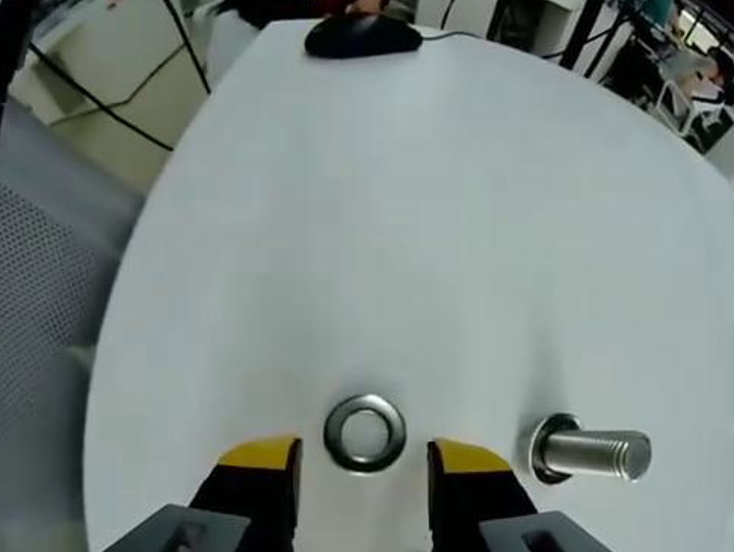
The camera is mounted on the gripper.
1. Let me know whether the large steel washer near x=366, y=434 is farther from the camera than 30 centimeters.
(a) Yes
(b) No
b
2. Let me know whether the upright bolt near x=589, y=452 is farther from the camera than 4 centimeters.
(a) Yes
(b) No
a
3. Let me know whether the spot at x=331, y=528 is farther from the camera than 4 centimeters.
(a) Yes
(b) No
a
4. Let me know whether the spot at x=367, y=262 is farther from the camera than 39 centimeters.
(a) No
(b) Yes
a
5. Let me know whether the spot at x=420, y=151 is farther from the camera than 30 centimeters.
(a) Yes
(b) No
b
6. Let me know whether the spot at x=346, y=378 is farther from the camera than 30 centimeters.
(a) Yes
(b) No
b
